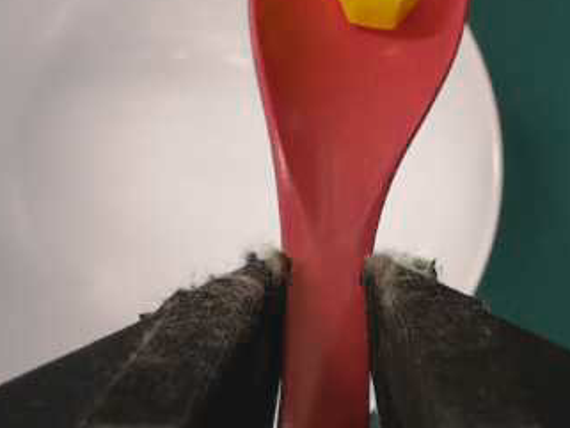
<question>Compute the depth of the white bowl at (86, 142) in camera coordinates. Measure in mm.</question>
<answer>338</answer>
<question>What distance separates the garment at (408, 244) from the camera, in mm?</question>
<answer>Garment not visible.</answer>
